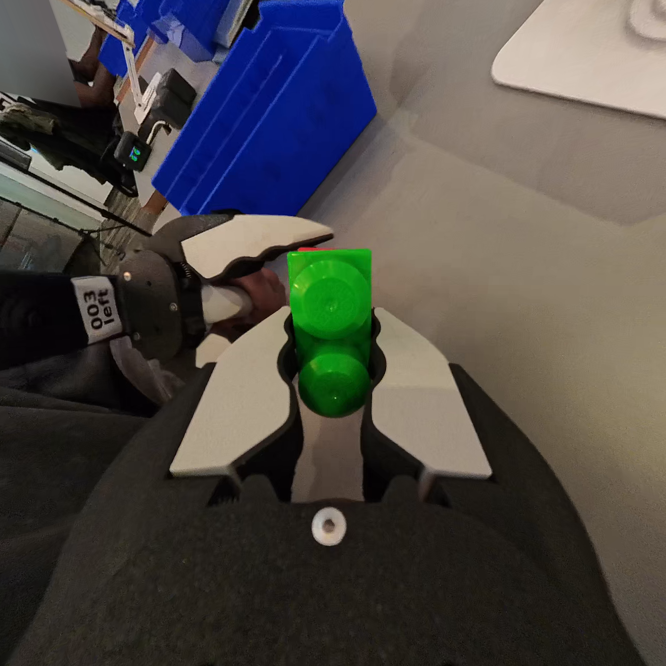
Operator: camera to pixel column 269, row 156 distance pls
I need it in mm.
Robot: Maybe 297 mm.
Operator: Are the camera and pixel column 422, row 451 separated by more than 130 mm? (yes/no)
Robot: no
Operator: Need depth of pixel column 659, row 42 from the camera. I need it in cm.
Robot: Looks like 18.7 cm.
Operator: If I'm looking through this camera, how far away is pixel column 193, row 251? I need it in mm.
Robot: Somewhere near 170 mm.
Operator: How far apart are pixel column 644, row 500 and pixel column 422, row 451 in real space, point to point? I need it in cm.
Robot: Around 16.6 cm, point to point.
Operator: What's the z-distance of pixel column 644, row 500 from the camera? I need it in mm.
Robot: Depth: 141 mm.
